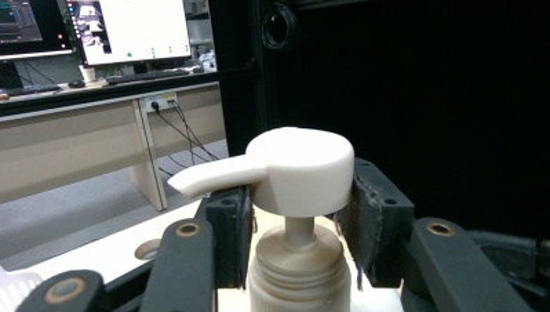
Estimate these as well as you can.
Query: What's the depth to the pump bottle seen at (299, 200)? (Unit: m) Reply in plain English.
Result: Looking through the camera, the pump bottle seen at (299, 200) is about 0.08 m away.
Query: how far apart the spot at pixel (477, 282) and the spot at pixel (43, 151)
(Unit: m) Reply in plain English.
Result: As the crow flies, the spot at pixel (477, 282) to the spot at pixel (43, 151) is 1.70 m.
Query: Which object lies further away from the lens, the spot at pixel (429, 145) or the spot at pixel (40, 66)? Reply in plain English.
Result: As for the spot at pixel (429, 145) and the spot at pixel (40, 66), the farther away is the spot at pixel (40, 66).
Query: Compute the depth of the spot at pixel (88, 231) in camera coordinates. (Unit: m) Reply in plain English.
Result: The camera depth at the spot at pixel (88, 231) is 1.66 m.
Query: What is the distance between the camera and the spot at pixel (144, 39)? (Unit: m) Reply in plain English.
Result: The distance between the camera and the spot at pixel (144, 39) comes out to 1.75 m.
Query: Judging by depth only, is the spot at pixel (43, 151) nearer to the viewer than the spot at pixel (477, 282)? Write 1 for yes and 0 for no.
Result: 0
Query: For this image, determine the depth of the spot at pixel (33, 129). (Unit: m) Reply in plain English.
Result: The z-distance from the camera to the spot at pixel (33, 129) is 1.30 m.
